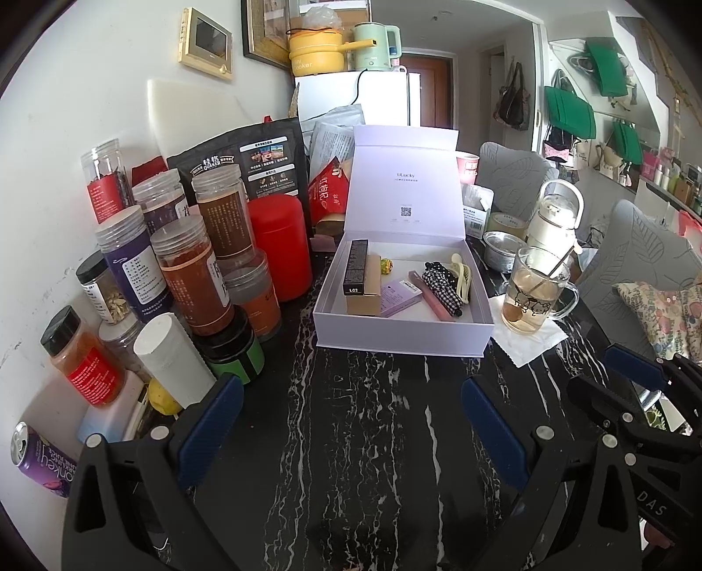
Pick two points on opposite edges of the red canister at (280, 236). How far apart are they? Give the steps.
Physical size ~ 16.4 cm
Edge pixels: (272, 195), (293, 299)
Size in the image = sqrt((293 - 272)**2 + (299 - 195)**2) = 106 px
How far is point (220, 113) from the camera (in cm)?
46.1
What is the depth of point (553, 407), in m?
0.241
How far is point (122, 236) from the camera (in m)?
0.178
